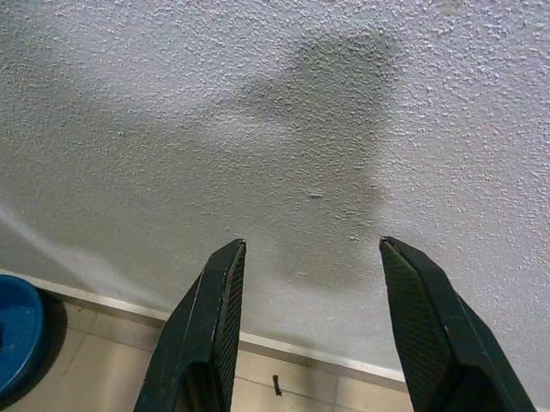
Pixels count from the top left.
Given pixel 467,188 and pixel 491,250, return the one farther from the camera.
Pixel 491,250
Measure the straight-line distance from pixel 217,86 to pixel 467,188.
About 16.1cm
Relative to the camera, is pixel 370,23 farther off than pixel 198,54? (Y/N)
N
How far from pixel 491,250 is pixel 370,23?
About 19.3cm
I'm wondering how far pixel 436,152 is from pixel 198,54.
About 14.1cm
